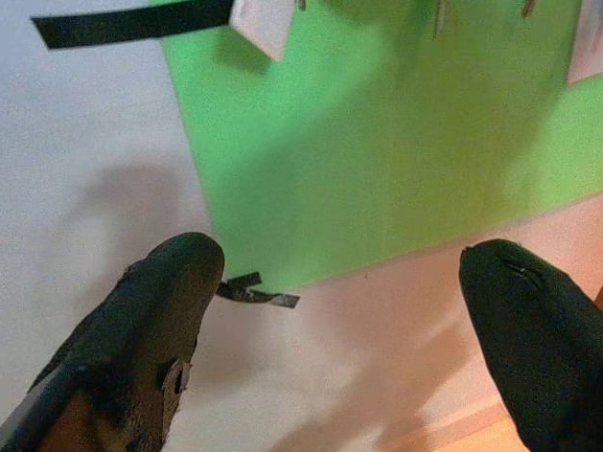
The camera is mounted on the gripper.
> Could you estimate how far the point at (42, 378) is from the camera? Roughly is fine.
6 cm
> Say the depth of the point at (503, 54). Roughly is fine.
33 cm
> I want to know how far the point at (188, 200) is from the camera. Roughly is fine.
32 cm
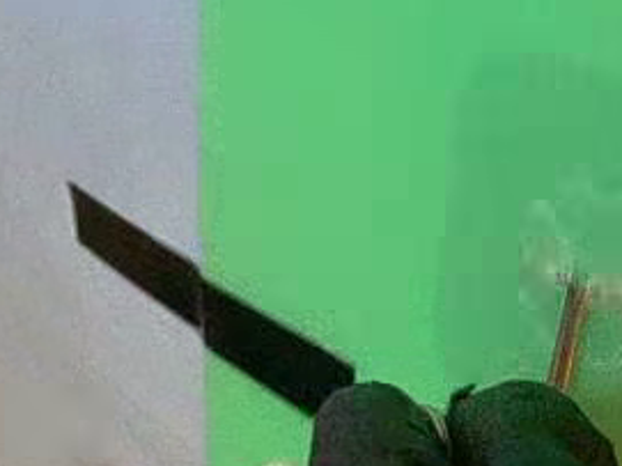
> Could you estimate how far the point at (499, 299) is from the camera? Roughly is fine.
14 cm
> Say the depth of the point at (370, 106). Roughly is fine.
16 cm
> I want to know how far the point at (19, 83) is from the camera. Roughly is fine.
28 cm
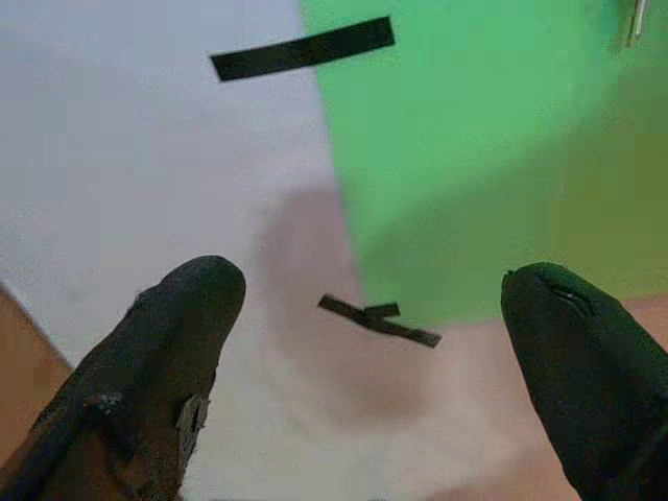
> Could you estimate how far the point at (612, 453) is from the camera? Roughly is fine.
6 cm
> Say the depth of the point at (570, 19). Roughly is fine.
27 cm
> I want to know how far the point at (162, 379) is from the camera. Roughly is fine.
6 cm
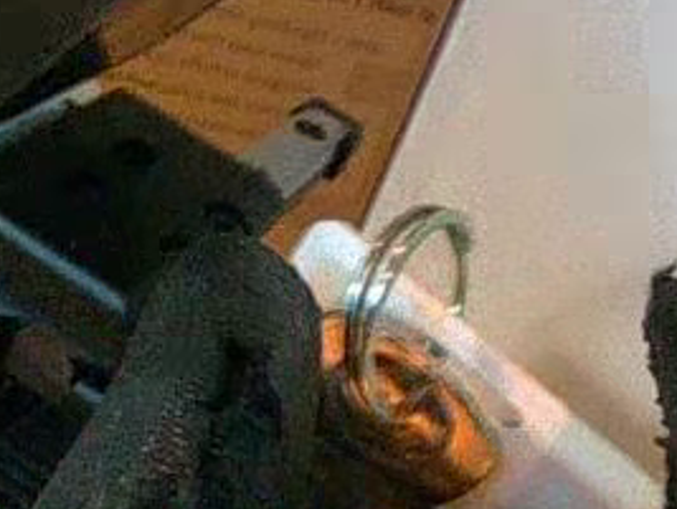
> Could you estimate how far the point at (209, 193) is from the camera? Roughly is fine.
15 cm
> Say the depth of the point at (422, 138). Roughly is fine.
52 cm
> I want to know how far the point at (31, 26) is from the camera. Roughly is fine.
10 cm
